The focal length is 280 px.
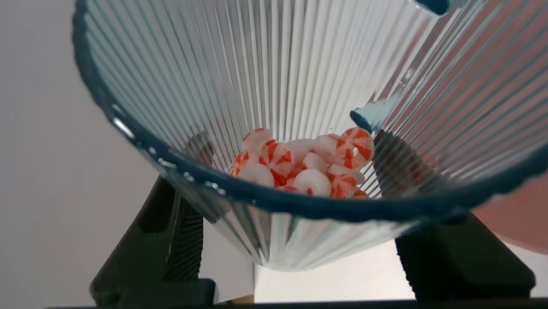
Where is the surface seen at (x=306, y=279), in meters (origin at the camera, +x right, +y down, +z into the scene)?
(0.040, 0.135, 0.296)

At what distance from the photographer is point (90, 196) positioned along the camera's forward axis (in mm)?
239

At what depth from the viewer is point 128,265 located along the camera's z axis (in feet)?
0.224

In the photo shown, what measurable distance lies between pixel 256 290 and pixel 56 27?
0.348m

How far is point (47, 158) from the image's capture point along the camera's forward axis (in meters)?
0.223

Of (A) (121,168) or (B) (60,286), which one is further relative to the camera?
(A) (121,168)

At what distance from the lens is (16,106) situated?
21.6 cm

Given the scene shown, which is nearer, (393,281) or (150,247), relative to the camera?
(150,247)

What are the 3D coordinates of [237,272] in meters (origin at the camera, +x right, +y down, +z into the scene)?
(-0.037, 0.143, 0.333)

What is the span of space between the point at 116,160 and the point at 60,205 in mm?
59

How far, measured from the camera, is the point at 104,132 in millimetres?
258

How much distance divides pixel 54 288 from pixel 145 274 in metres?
0.209

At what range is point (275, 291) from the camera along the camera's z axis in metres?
0.322

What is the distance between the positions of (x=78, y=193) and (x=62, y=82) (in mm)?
99

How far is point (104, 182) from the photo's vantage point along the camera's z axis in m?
0.249

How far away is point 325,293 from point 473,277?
240 mm

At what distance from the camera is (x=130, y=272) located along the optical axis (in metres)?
0.067

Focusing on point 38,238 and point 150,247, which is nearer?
point 150,247

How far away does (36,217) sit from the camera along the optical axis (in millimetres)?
210

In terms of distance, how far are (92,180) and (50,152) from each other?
0.039 metres

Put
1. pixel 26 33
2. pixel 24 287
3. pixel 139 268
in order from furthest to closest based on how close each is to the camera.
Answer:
1. pixel 26 33
2. pixel 24 287
3. pixel 139 268

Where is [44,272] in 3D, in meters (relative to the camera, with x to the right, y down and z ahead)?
(-0.169, 0.090, 0.207)

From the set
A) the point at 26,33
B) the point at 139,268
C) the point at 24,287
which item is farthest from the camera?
the point at 26,33
